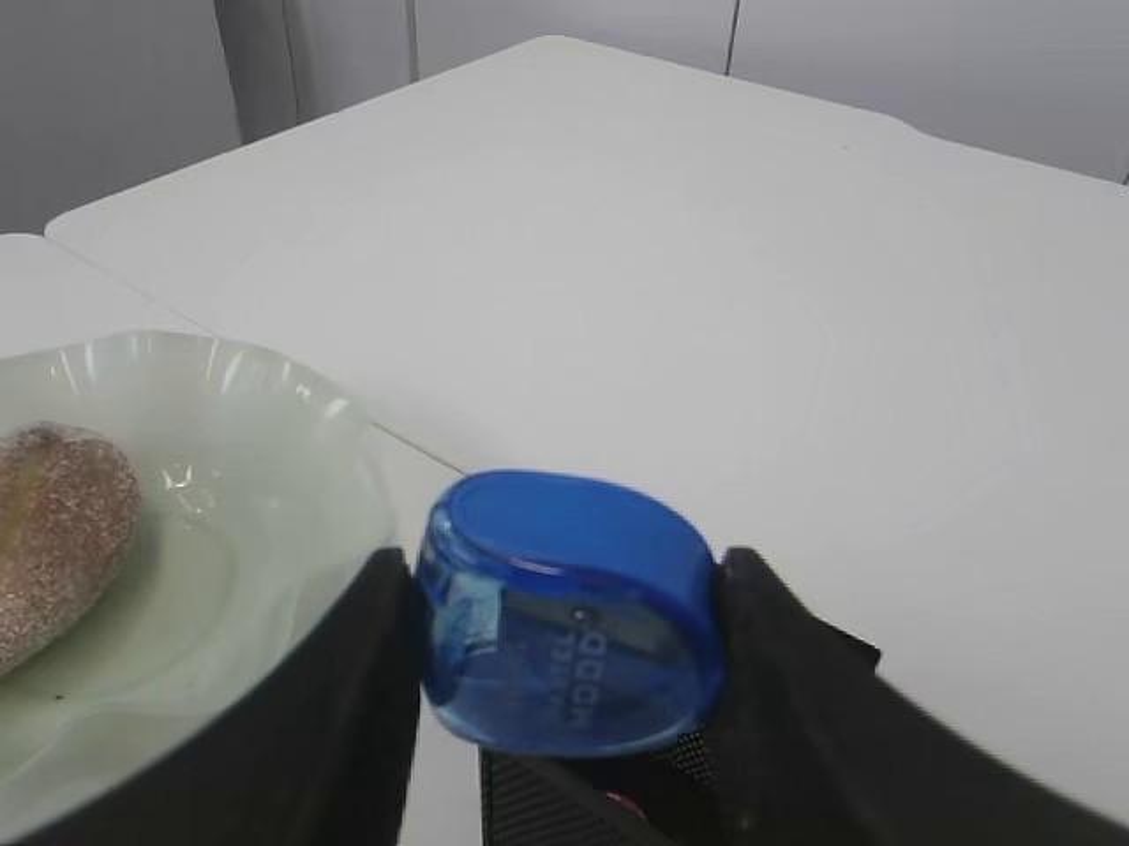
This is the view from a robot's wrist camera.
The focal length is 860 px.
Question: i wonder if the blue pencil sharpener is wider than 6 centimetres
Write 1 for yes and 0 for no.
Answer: 0

